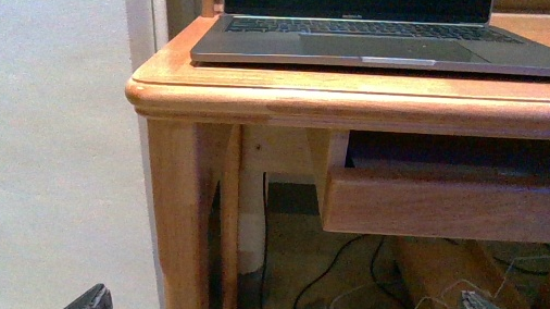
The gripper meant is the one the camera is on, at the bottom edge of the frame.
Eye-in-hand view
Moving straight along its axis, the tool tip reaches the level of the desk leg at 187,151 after twenty-two centimetres.
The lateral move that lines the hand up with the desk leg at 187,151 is five centimetres left.
